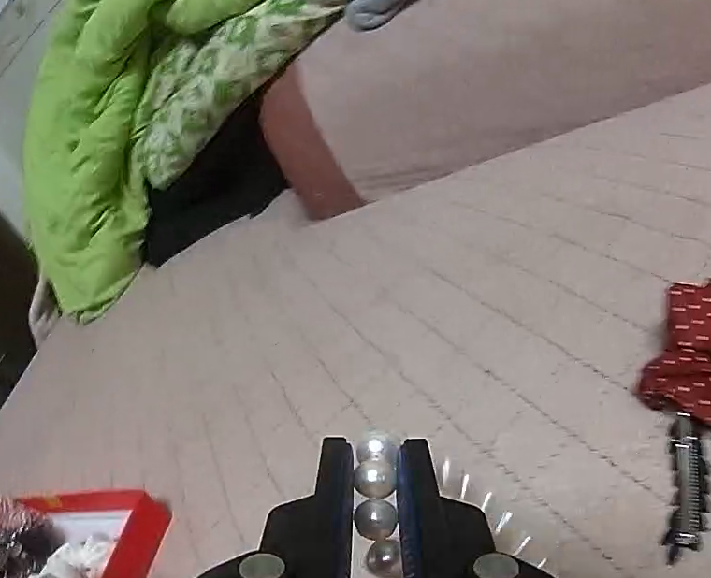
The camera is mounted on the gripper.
**Give me the depth of pixel (x=340, y=145). Report lengths in cm.**
60.1

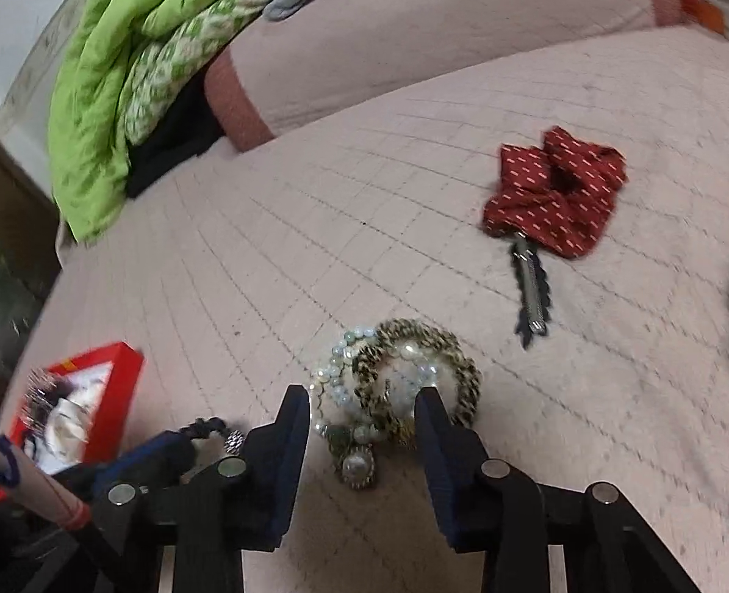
**Give me the depth of the dark metal hair clip located at (x=530, y=293). Report lengths in cm.**
17.5

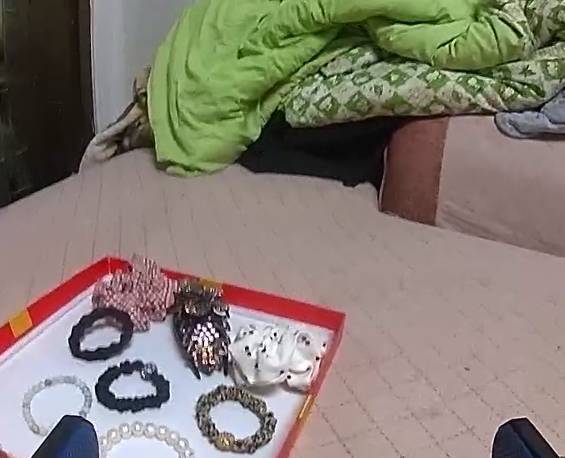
**Give me the depth of pixel (x=365, y=240). Report lengths in cm.**
67.1

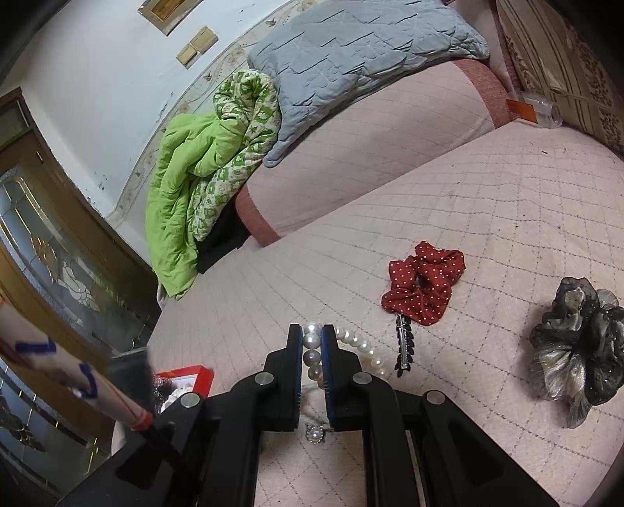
**Give me the depth of the dark leaf-pattern hair clip located at (x=403, y=349). Report lengths in cm.**
20.4

